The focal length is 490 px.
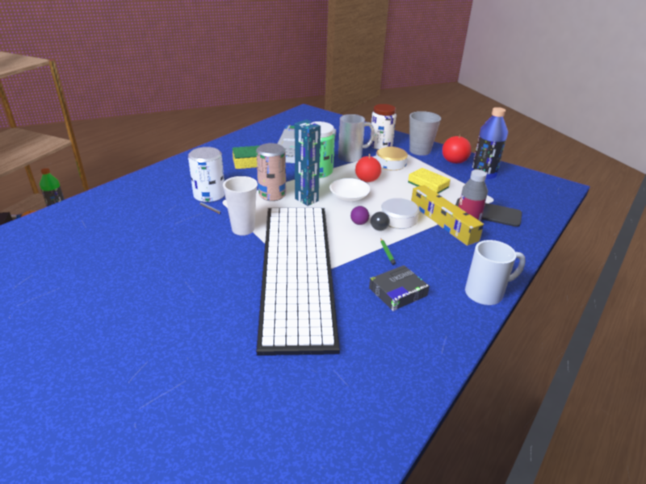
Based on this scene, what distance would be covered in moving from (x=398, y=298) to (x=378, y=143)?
0.678 metres

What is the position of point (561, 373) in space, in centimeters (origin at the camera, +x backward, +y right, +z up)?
(-54.7, 26.5, -14.7)

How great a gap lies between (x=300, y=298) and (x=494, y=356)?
49.48 inches

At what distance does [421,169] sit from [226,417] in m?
0.828

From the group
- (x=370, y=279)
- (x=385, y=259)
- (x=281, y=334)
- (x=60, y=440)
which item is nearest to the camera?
(x=60, y=440)

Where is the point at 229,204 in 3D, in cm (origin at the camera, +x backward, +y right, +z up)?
(-100.1, -19.0, 7.6)

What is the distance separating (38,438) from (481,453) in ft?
4.248

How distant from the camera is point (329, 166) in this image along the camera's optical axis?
1.260m

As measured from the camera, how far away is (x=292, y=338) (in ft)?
2.552

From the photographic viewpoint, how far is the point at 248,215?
1016mm

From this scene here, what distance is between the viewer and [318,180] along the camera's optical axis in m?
1.136

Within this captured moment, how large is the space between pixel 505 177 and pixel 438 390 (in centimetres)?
77.2

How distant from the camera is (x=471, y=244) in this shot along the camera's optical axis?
1.040 m

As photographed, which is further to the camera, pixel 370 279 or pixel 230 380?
pixel 370 279

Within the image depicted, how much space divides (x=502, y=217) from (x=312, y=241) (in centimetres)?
45.0

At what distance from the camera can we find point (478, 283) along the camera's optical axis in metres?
0.871

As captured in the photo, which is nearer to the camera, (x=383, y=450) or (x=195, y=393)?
(x=383, y=450)

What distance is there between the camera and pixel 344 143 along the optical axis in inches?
52.43

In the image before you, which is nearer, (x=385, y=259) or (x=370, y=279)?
(x=370, y=279)

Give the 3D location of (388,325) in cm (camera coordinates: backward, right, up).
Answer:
(-83.3, 11.0, -14.1)

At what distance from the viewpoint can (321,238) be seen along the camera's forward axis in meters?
1.012

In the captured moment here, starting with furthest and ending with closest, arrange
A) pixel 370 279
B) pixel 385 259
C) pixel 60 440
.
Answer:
1. pixel 385 259
2. pixel 370 279
3. pixel 60 440

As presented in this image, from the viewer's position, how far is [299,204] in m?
1.157
